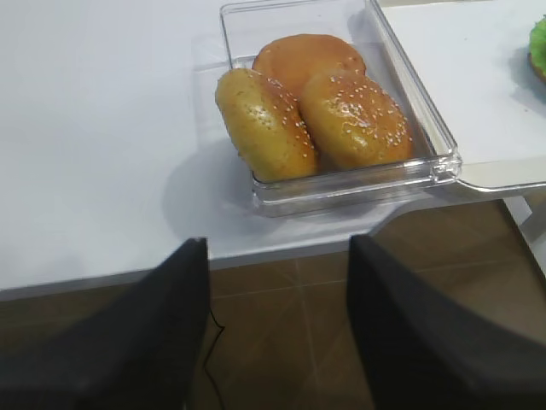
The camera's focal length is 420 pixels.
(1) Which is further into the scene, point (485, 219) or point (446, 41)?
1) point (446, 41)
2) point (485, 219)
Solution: 2) point (485, 219)
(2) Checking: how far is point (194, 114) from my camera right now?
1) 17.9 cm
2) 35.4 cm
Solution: 2) 35.4 cm
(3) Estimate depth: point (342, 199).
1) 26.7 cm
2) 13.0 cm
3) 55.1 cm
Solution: 1) 26.7 cm
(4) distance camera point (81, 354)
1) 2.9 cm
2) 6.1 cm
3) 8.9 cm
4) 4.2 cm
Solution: 2) 6.1 cm
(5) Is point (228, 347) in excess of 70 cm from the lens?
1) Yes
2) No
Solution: 1) Yes
